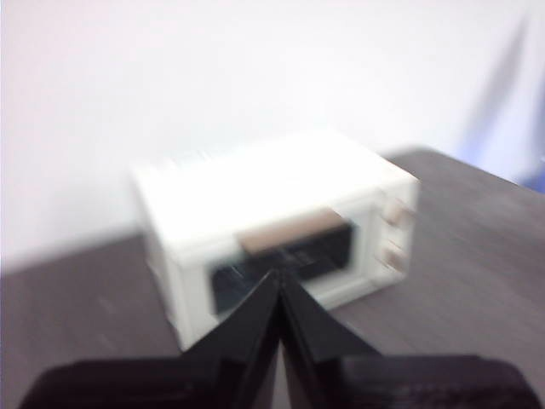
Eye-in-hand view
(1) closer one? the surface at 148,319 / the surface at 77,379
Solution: The surface at 77,379
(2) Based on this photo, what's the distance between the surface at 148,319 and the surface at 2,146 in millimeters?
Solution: Roughly 352mm
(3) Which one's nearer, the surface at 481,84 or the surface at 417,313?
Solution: The surface at 417,313
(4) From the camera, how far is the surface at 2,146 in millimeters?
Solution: Roughly 599mm
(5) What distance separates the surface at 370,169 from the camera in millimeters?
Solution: Roughly 562mm
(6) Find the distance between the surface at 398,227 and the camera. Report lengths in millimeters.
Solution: Roughly 575mm
